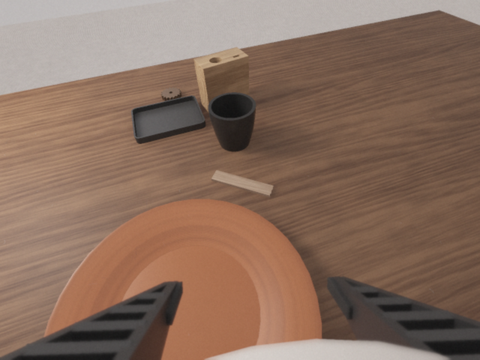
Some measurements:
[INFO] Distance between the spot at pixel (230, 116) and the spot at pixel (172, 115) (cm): 11.2
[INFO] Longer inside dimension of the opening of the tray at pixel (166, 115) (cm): 10.4
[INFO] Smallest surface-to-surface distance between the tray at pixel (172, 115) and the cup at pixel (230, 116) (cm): 3.4
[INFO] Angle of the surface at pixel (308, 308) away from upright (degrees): 68
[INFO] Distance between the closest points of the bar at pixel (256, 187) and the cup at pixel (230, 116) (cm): 4.0
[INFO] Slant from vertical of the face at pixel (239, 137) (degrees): 9
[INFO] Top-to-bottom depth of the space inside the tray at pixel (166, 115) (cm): 0.9
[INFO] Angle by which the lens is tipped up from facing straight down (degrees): 40
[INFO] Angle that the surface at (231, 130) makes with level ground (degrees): 85
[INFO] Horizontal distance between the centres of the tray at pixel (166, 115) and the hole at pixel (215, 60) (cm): 9.1
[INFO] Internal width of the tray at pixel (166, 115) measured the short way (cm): 7.8
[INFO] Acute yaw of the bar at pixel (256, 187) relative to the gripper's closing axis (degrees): 23
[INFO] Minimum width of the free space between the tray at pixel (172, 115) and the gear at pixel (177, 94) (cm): 1.0
